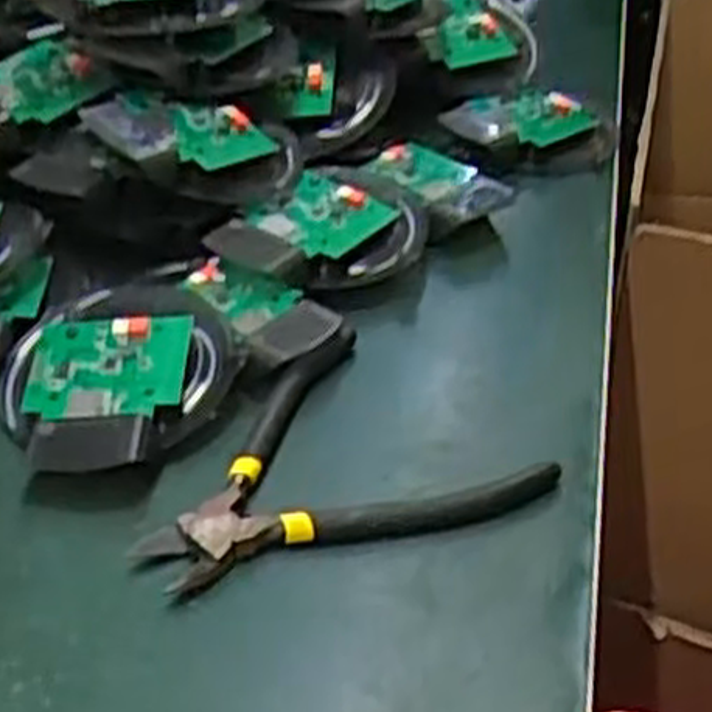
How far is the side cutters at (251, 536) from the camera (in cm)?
45.8
